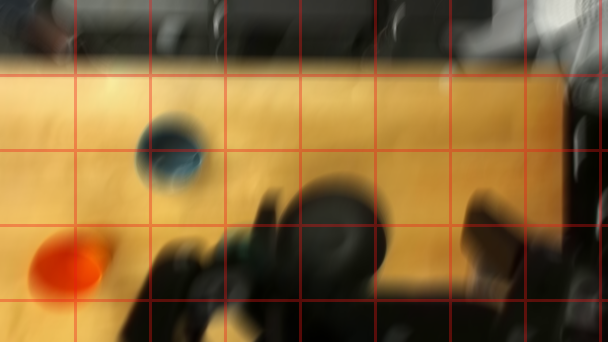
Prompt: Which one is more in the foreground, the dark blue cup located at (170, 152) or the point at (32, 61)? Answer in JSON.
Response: {"estimate": "dark blue cup located at (170, 152)"}

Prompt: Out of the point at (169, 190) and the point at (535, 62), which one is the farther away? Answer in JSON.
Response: {"estimate": "point at (535, 62)"}

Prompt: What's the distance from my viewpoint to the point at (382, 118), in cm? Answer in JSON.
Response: {"estimate_cm": 57.7}

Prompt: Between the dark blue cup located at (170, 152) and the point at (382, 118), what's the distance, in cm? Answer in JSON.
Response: {"estimate_cm": 33.5}

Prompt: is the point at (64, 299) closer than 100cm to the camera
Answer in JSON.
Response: {"estimate": true}

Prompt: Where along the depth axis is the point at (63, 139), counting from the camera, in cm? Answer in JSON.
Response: {"estimate_cm": 46.8}

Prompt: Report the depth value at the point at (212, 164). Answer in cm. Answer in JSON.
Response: {"estimate_cm": 51.6}

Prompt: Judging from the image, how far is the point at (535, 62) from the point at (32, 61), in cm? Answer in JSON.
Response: {"estimate_cm": 186.9}

